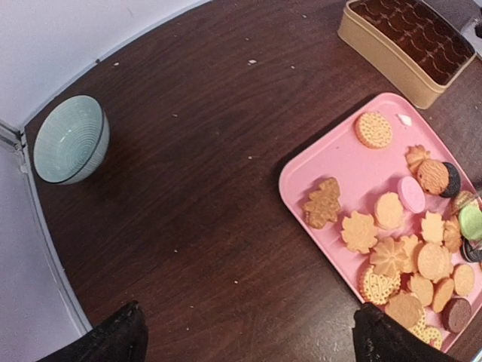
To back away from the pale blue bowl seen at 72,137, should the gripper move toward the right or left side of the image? Right.
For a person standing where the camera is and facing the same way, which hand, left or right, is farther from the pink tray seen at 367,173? Left.
